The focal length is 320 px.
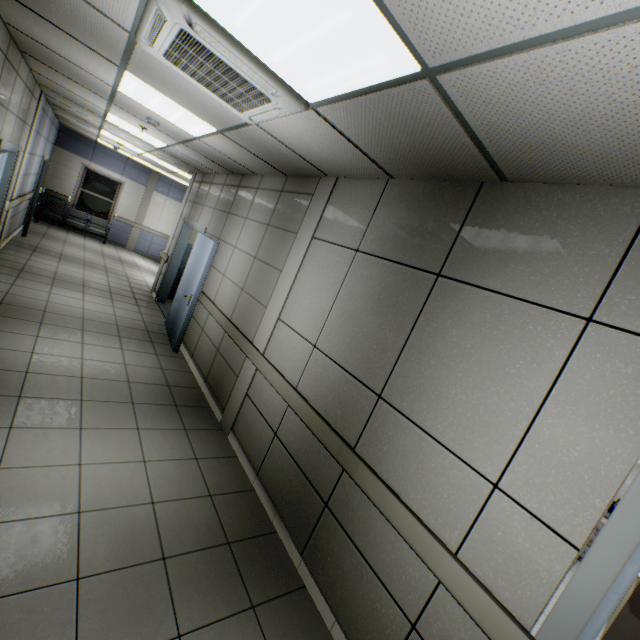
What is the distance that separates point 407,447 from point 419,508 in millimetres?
361

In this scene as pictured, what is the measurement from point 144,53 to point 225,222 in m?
3.21

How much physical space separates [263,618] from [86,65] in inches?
211

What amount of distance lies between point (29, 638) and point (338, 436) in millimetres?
2005

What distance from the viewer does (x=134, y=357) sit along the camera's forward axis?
15.8 ft

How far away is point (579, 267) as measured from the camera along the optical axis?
170 centimetres

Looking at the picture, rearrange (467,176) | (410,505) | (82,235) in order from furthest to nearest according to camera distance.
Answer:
(82,235) > (467,176) > (410,505)

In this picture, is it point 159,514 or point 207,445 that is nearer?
point 159,514

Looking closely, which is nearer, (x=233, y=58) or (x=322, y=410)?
(x=233, y=58)

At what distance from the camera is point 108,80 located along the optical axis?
3.62 metres

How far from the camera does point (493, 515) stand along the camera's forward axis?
1.73 metres

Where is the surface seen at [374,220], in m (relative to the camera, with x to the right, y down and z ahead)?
(0.50, -0.91, 2.93)

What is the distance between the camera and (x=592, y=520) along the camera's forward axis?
1.44 metres

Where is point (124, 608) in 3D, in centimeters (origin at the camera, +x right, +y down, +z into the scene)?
(-116, 172, 191)

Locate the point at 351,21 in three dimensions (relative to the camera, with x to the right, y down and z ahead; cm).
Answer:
(13, -126, 135)

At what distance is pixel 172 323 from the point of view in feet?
20.0

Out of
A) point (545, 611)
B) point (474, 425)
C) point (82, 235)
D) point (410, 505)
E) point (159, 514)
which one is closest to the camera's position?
point (474, 425)

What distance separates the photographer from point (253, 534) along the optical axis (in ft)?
9.06

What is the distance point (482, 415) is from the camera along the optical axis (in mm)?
1881

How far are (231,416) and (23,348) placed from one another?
8.71 feet

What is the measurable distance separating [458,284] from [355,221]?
132cm

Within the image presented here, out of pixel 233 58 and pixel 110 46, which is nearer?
pixel 233 58

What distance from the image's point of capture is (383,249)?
2.76 m
